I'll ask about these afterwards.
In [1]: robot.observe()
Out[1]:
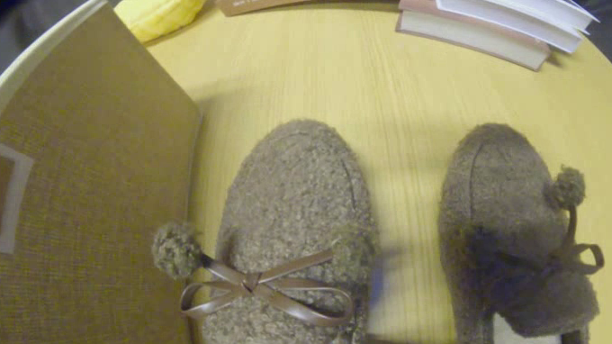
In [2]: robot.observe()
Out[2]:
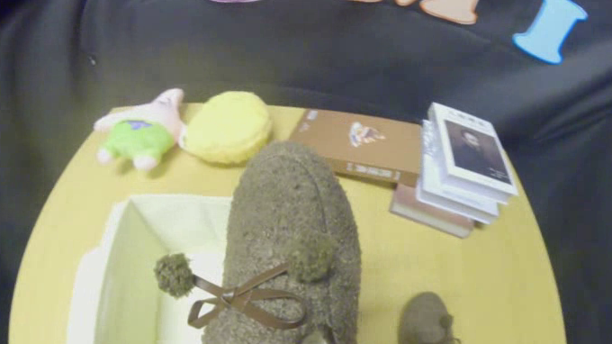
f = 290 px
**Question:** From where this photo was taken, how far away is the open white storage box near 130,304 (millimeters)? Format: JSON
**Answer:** {"estimate_mm": 291}

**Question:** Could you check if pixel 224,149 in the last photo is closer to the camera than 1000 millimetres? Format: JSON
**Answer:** {"estimate": true}

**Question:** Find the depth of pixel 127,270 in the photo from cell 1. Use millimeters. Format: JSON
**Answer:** {"estimate_mm": 126}

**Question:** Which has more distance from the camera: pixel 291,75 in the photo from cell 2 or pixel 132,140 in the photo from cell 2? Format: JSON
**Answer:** {"estimate": "pixel 291,75 in the photo from cell 2"}

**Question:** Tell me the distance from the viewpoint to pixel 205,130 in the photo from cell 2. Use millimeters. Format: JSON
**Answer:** {"estimate_mm": 540}

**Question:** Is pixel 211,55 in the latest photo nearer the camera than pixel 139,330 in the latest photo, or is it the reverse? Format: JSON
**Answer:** {"estimate": "pixel 139,330 in the latest photo"}

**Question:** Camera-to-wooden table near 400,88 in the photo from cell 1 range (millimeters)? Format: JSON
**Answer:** {"estimate_mm": 244}

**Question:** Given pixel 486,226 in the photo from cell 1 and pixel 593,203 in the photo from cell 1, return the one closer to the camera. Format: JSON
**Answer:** {"estimate": "pixel 486,226 in the photo from cell 1"}

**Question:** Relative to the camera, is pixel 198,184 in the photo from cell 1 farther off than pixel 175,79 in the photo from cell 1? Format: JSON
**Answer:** {"estimate": false}

